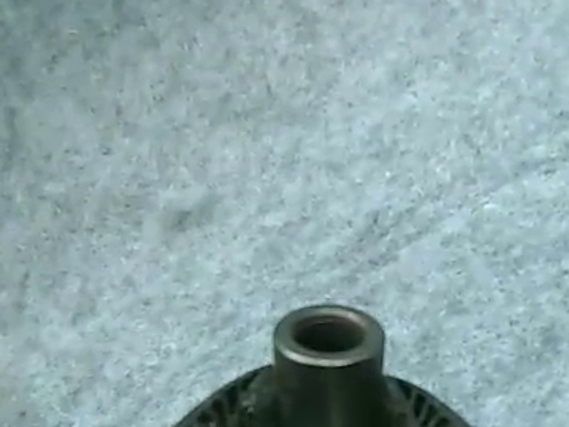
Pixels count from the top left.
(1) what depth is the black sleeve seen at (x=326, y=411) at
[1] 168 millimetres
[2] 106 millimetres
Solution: [2] 106 millimetres
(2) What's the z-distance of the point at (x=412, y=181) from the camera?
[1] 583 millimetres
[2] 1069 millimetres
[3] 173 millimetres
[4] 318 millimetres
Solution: [3] 173 millimetres
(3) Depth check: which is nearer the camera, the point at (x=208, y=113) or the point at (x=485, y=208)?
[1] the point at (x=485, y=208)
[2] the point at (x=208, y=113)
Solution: [1] the point at (x=485, y=208)
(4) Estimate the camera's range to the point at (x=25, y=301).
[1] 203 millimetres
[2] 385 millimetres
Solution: [1] 203 millimetres
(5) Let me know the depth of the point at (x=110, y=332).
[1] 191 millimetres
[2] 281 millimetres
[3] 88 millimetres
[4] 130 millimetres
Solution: [1] 191 millimetres
